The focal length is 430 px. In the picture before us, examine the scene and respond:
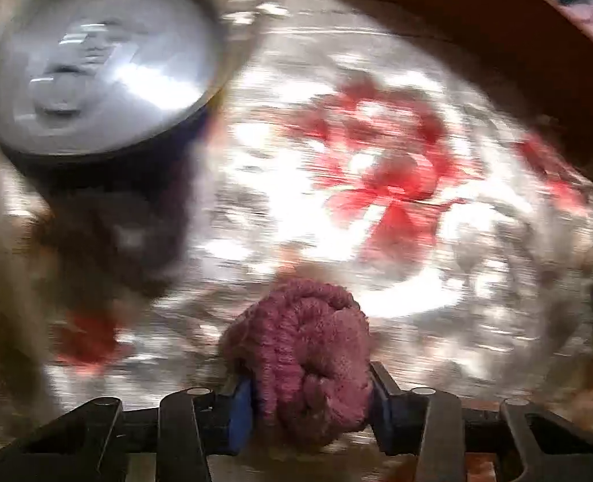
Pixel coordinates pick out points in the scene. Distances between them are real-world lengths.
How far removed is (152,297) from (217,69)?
11.3 cm

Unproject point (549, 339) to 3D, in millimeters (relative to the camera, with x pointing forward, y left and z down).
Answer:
(196, -135, 50)

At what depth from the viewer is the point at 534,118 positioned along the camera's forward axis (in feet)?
0.782

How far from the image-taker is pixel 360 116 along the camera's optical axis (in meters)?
0.208

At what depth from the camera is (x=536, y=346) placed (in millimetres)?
193

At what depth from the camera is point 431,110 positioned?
220 mm

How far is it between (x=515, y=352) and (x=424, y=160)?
107mm

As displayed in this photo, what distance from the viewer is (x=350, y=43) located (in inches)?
8.74

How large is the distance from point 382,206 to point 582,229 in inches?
5.43

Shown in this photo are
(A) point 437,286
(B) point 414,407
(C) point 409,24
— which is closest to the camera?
(B) point 414,407

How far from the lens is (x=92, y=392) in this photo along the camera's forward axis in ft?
0.470

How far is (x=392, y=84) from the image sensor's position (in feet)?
0.720

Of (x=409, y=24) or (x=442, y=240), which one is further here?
(x=409, y=24)

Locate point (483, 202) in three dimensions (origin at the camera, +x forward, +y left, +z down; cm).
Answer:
(21.0, -9.7, -2.1)

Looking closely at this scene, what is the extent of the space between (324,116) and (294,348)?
0.125m

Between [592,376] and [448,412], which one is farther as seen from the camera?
[592,376]

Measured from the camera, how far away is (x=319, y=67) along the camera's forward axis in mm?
213

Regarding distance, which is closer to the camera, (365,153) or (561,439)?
(561,439)

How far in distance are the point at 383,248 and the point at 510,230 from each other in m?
0.078

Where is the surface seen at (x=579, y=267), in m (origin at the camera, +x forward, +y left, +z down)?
(0.214, -0.167, 0.012)

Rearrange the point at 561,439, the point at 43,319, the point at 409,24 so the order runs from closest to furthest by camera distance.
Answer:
the point at 561,439 → the point at 43,319 → the point at 409,24

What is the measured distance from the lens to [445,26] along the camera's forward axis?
23.8 centimetres

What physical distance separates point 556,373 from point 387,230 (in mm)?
122
